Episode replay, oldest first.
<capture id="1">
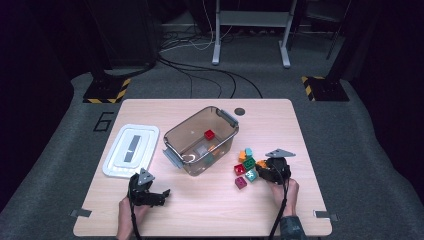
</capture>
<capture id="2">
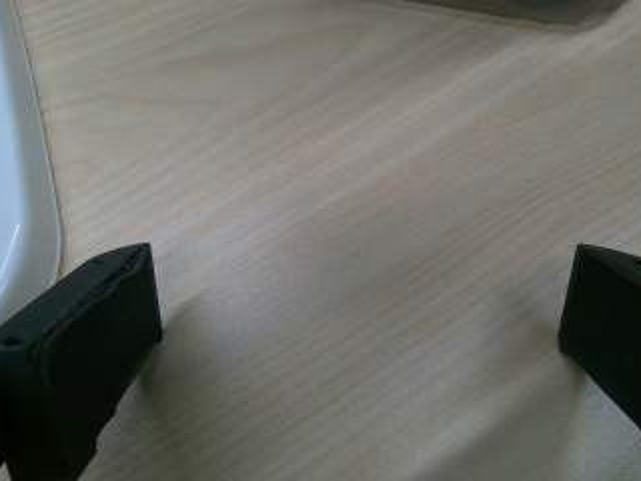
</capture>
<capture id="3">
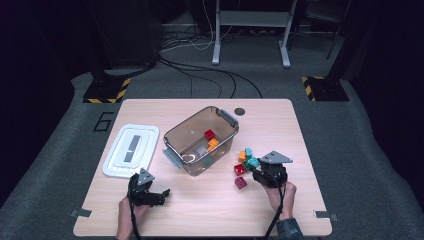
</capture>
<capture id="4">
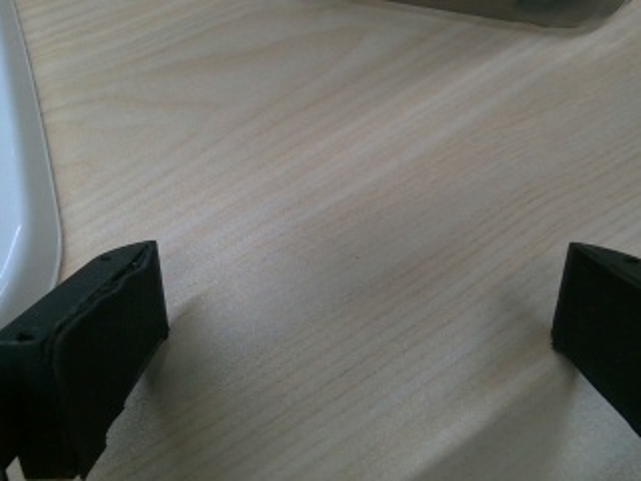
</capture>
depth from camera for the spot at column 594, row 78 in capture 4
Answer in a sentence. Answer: The range from the camera to the spot at column 594, row 78 in capture 4 is 13.8cm.
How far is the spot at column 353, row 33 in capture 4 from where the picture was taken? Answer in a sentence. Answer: The range from the camera to the spot at column 353, row 33 in capture 4 is 14.8cm.
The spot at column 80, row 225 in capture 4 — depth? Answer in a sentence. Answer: From the lens, the spot at column 80, row 225 in capture 4 is about 11.7cm away.
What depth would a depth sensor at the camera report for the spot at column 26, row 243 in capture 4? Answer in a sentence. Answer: Measured from the camera, the spot at column 26, row 243 in capture 4 is 11.0cm away.
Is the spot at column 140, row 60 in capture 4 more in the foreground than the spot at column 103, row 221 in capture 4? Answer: No.
